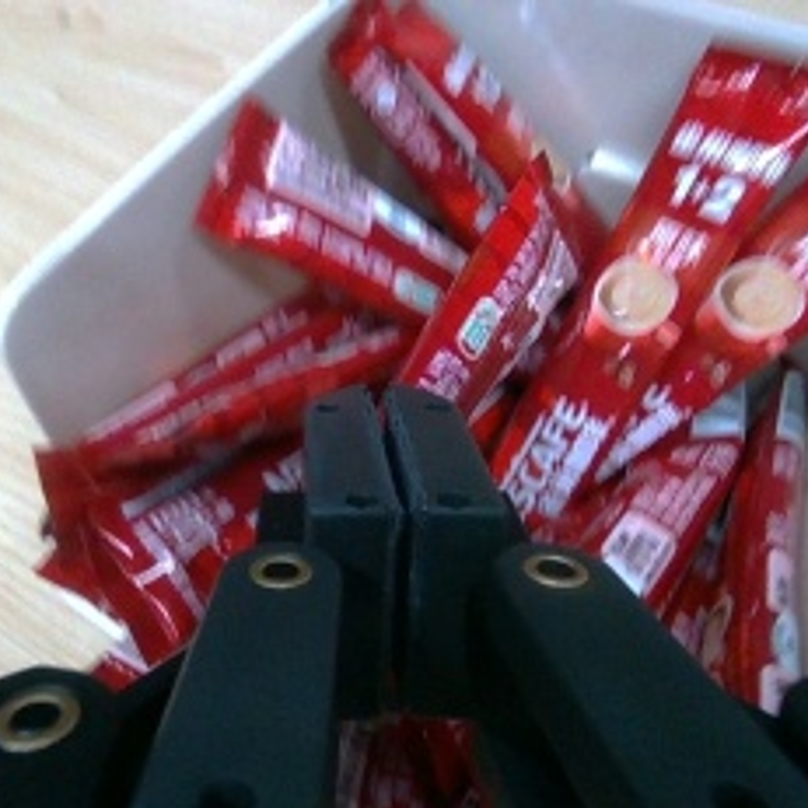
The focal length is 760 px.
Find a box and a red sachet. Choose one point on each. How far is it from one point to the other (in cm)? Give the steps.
Box: pixel (134, 292), depth ≈ 14.4 cm
Red sachet: pixel (288, 204), depth ≈ 15.1 cm
Difference across the image ≈ 3.4 cm
Depth difference = 15.1 − 14.4 = 0.7 cm
Straight-line distance = √(difference across the image² + depth difference²) = √(3.4² + 0.7²) = 3.5 cm
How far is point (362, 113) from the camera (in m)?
0.17
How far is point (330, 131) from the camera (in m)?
0.17
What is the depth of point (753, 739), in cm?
5.3
